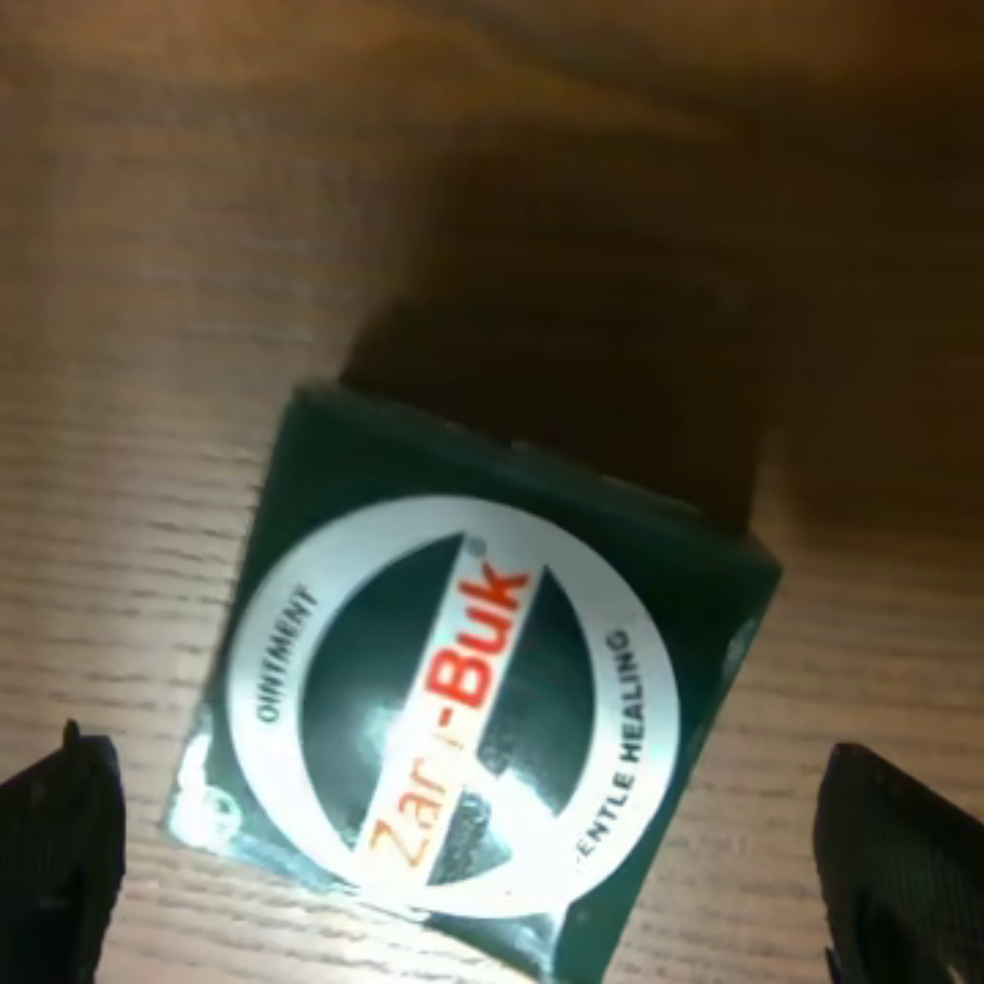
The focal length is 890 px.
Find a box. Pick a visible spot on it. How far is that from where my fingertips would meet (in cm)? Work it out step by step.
Where the fingertips would meet: at (465, 813), depth ≈ 9.5 cm
Box: at (496, 610), depth ≈ 10.0 cm
Ahead = object depth - fingertip depth = 10.0 - 9.5 = 0.5 cm
Right of the fingertips ≈ 0.3 cm
Down from the fingertips ≈ -2.1 cm
Total distance = √(ahead² + right² + down²) = √(0.5² + 0.3² + (-2.1)²) = 2.2 cm
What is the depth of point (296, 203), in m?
0.12
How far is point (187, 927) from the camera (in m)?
0.15
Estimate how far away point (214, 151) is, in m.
0.12
